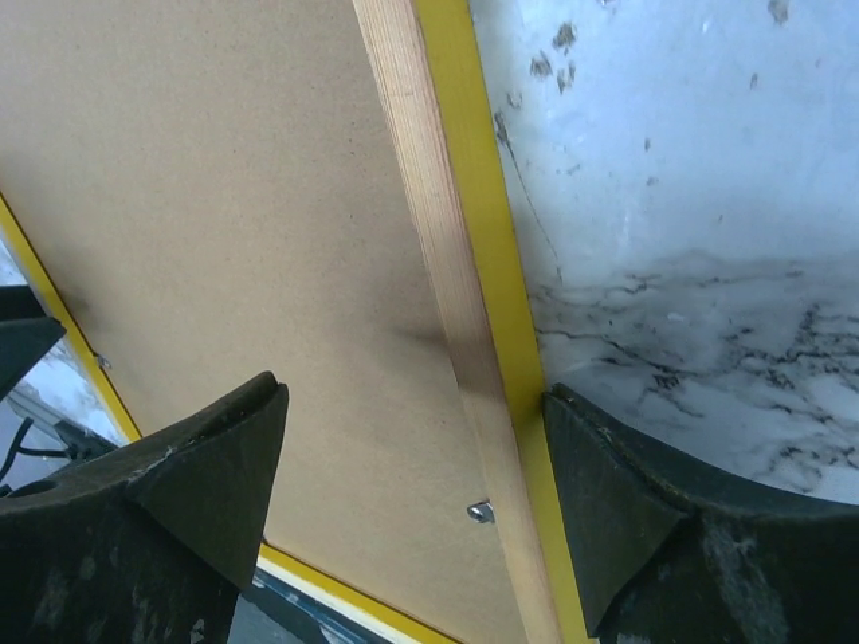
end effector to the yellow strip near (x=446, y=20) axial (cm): 3.5
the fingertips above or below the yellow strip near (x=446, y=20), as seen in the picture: below
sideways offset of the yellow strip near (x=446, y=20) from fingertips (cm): right 0.9
